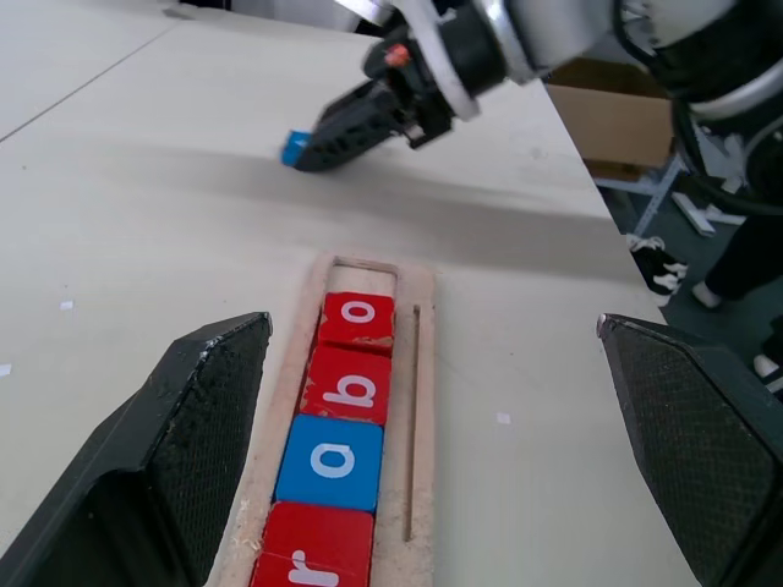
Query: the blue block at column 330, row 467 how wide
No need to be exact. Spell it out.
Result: three centimetres
